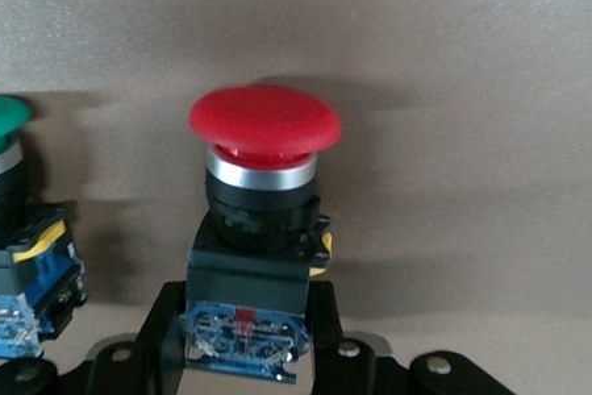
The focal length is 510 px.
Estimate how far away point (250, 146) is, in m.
0.123
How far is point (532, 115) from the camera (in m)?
0.140
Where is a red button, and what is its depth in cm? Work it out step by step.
Location: (265, 127)
Endpoints: (192, 127), (340, 127)
Span in the image = 340 - 192 = 148 px
Real span: about 3.8 cm
Distance = focal length * real span / span in the image = 510 * 3.8 / 148 = 13.1 cm
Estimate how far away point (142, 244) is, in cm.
17.4
